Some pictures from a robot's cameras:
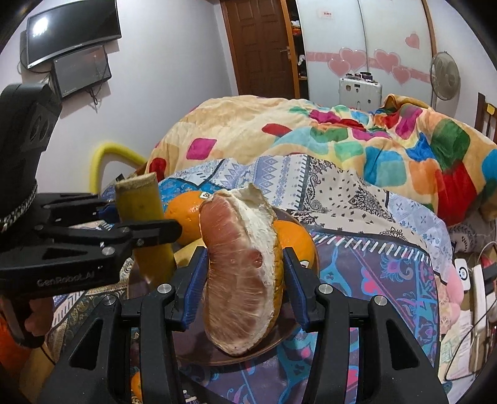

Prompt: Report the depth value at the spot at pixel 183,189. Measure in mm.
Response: 415mm.

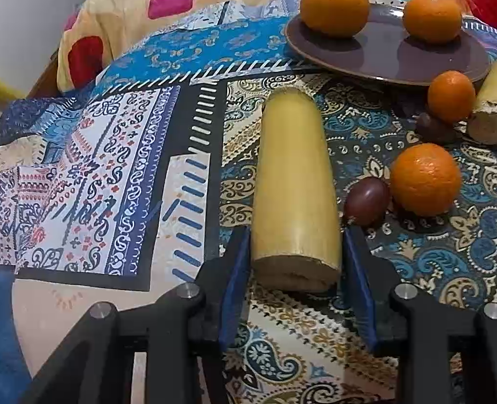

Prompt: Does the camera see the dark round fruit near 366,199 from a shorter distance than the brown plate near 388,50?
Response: Yes.

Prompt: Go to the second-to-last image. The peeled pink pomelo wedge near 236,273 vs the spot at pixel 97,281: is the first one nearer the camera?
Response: No.

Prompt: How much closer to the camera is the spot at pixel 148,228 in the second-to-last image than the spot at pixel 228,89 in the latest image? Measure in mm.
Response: 101mm.

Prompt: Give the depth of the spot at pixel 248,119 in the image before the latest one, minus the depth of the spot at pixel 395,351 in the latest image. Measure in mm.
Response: 592mm.

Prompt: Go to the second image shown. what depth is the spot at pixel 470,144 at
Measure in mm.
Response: 155mm.

